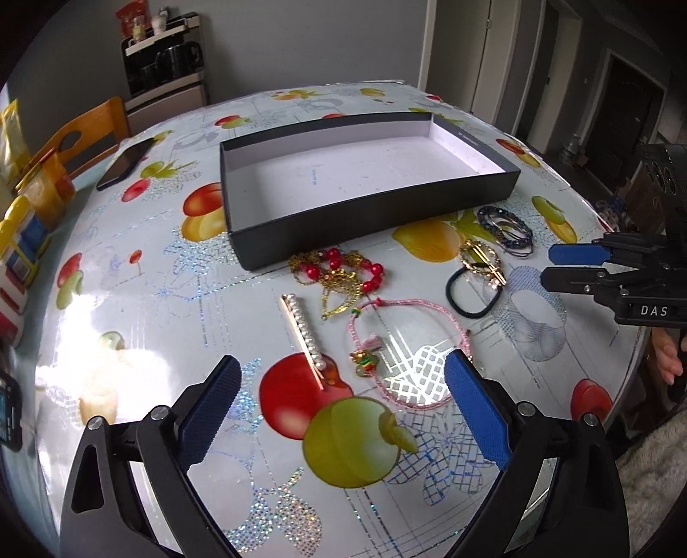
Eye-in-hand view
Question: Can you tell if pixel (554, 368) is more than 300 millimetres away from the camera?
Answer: no

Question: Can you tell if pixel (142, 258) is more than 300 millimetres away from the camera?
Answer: no

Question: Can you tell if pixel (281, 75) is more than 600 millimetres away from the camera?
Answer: yes

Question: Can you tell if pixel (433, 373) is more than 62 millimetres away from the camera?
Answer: yes

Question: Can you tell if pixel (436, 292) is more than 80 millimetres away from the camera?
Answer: yes

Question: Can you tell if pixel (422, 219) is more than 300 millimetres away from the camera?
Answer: no

